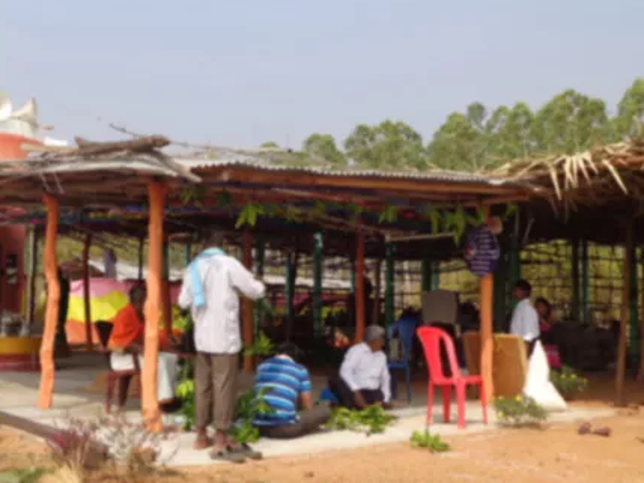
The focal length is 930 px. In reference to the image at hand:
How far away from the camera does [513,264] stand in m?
14.1

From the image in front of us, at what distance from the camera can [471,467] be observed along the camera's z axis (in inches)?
279

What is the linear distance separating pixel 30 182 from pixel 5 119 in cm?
653

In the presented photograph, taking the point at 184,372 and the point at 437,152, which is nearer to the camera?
the point at 184,372

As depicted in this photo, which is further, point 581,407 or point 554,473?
point 581,407

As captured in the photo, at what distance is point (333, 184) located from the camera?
335 inches

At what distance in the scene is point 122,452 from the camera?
6.15 meters

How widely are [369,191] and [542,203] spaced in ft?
10.8

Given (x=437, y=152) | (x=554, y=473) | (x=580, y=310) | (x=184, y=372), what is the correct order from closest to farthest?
(x=554, y=473) < (x=184, y=372) < (x=580, y=310) < (x=437, y=152)

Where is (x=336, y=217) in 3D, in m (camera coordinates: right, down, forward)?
(0.17, -0.29, 11.01)

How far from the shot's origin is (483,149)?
2793cm

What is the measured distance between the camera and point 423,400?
10.5 m

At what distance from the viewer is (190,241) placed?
16.3 metres

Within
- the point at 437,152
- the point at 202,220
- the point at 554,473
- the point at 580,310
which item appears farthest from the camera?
the point at 437,152

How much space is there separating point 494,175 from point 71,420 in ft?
18.1

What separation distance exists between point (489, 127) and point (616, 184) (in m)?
21.7

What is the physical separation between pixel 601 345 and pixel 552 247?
469cm

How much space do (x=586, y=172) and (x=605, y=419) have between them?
8.27 ft

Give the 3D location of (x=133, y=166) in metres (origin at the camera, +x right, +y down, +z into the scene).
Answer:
(-1.50, -0.60, 7.26)

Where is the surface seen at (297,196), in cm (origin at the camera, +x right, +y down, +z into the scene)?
(-24, -44, 899)

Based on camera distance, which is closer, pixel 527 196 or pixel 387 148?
pixel 527 196

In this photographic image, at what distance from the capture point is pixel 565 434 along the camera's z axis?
8.61 m

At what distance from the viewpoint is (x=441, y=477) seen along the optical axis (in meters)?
6.69
